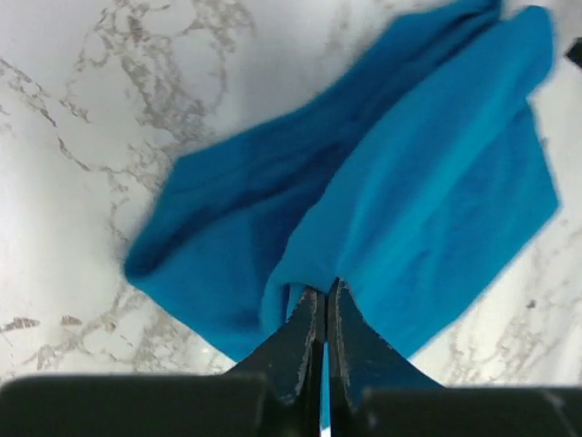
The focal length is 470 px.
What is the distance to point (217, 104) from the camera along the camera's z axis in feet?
0.728

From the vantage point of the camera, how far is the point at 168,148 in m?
0.219

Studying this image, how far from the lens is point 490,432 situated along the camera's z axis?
0.030 meters

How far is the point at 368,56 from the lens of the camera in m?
0.244

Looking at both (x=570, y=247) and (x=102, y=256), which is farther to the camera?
(x=570, y=247)

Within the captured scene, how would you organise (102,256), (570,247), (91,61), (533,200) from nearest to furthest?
(91,61) → (102,256) → (533,200) → (570,247)

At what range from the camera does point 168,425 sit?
32 millimetres

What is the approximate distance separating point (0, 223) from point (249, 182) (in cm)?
10.6

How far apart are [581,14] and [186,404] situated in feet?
1.251

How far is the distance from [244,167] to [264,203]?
20mm

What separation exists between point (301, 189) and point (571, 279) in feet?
1.151

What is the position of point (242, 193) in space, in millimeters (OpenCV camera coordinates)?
(-24, -12, 236)

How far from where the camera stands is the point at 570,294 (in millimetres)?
455

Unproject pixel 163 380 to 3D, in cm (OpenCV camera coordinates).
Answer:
(-0.9, 1.2, 3.5)

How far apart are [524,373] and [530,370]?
0.035 ft

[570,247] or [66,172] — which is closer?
[66,172]

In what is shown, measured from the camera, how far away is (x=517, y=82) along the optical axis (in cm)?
23.3

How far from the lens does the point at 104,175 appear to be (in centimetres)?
21.1

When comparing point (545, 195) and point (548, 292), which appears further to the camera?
point (548, 292)

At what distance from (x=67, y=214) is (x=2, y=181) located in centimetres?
2.7

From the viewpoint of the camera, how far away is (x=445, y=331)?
374 millimetres

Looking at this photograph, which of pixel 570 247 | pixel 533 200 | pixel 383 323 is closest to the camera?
pixel 383 323

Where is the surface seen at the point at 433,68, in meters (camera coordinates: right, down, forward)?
(0.078, -0.082, 0.249)
